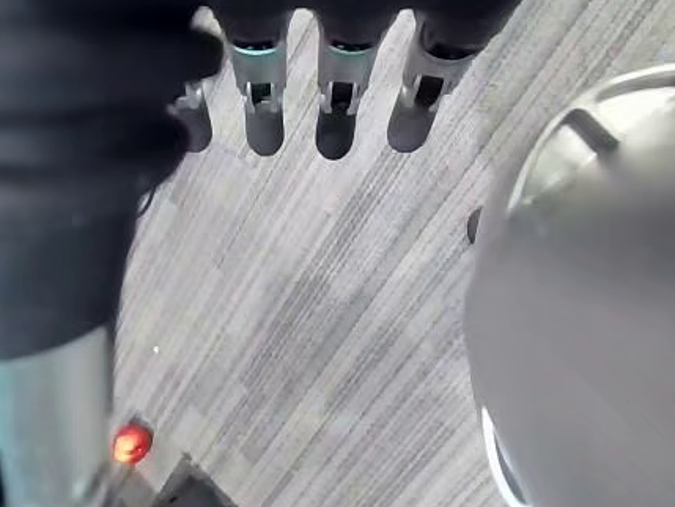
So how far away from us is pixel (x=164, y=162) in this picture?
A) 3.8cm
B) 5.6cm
B
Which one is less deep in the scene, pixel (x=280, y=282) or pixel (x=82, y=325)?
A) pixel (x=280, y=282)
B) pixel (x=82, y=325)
B
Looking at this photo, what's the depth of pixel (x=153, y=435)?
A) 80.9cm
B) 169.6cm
A
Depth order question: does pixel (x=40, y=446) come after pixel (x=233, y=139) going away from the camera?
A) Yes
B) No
B
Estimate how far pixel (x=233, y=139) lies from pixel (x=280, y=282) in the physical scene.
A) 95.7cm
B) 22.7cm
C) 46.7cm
B
